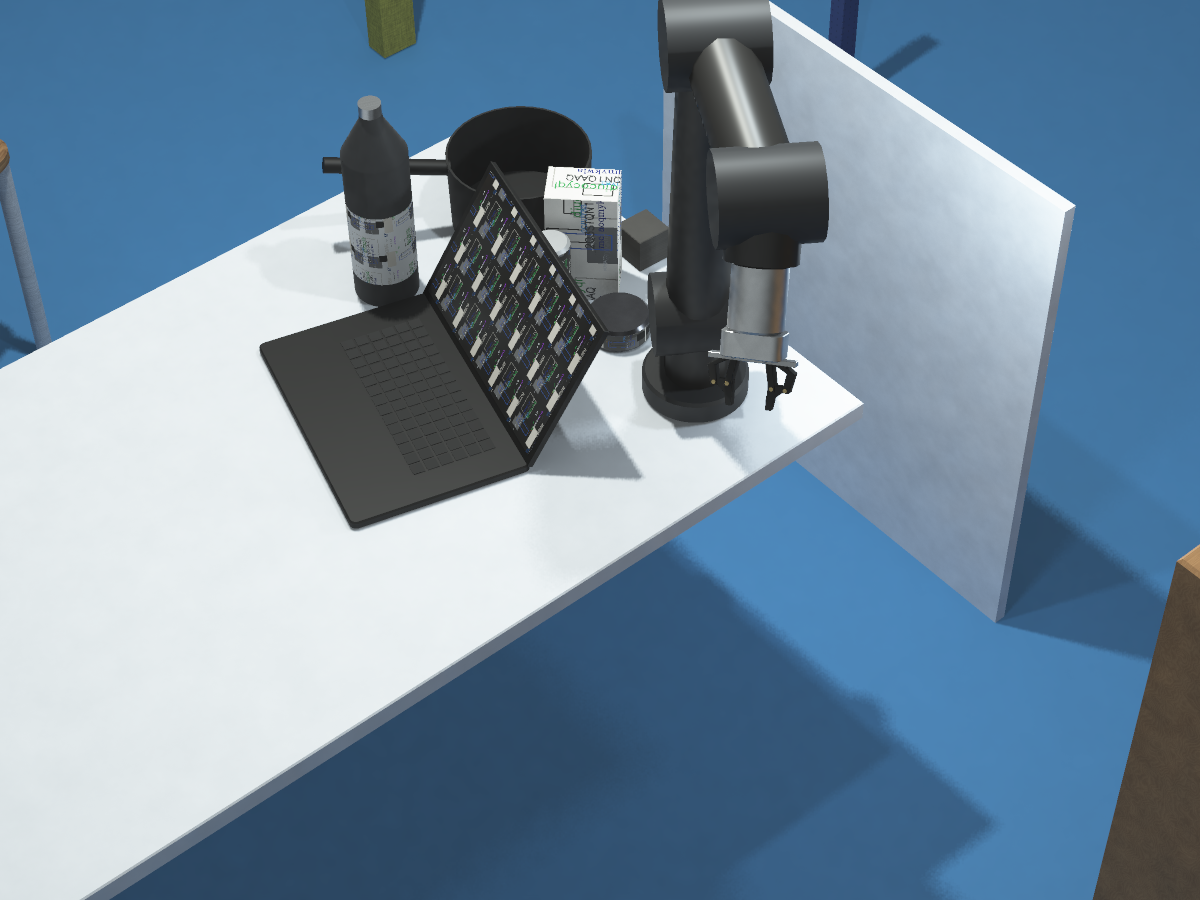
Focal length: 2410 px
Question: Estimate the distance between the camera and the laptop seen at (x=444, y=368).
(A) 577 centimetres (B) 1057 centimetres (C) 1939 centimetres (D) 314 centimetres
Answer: D

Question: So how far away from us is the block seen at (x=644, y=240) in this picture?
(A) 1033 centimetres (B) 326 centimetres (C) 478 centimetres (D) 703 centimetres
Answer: B

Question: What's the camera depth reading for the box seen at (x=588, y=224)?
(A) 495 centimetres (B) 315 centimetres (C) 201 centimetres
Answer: B

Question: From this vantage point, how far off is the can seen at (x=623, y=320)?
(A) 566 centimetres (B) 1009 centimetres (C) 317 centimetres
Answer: C

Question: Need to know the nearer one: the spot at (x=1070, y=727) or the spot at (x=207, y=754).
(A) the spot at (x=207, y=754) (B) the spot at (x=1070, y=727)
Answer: A

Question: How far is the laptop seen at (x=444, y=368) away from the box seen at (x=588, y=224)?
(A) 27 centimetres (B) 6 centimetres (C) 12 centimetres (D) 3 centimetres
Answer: A

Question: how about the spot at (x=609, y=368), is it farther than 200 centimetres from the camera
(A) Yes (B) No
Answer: A

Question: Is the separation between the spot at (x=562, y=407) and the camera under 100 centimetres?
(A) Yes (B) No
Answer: B

